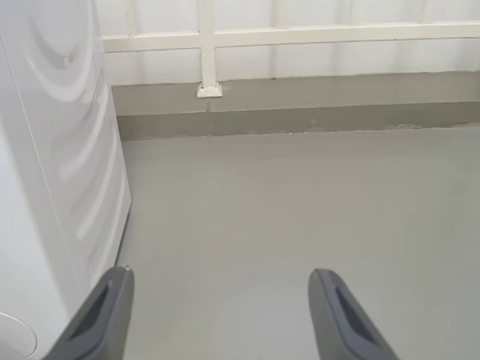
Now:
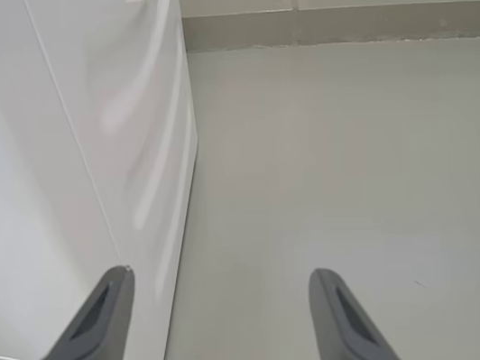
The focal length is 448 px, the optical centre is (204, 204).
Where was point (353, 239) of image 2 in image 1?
[230, 261]
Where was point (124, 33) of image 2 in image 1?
[72, 128]
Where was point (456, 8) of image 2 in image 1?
[323, 110]
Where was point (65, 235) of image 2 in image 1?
[36, 222]
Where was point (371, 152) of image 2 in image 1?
[251, 208]
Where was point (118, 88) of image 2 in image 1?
[68, 157]
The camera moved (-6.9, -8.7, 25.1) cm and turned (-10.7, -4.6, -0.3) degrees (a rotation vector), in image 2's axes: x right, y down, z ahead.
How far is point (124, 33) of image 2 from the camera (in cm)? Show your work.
In image 1: (72, 128)
Lens distortion: small
Corrected for the turn = (72, 128) rotated by (10.7, 4.6, 0.3) degrees = (105, 40)
Shift in x = 105 - 124 = -19 px
Pixels from centre = 105 - 204 = -99 px
Depth = (focal length * move right - pixels from centre * move ahead) / shift = (448 * (-6.9) - (-99) * 25.1) / (-19) = (-3091.2 - (-2484.9)) / (-19) = -606.3 / (-19) = 31.9 cm
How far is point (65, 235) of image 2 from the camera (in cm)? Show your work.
In image 1: (36, 222)
Lens distortion: small
Corrected for the turn = (36, 222) rotated by (10.7, 4.6, 0.3) degrees = (75, 138)
Shift in y = 138 - 235 = -97 px
Pixels from centre = 138 - 204 = -66 px
Depth = (focal length * move down - pixels from centre * move ahead) / shift = (448 * (-8.7) - (-66) * 25.1) / (-97) = (-3897.6 - (-1656.6)) / (-97) = -2241 / (-97) = 23.1 cm
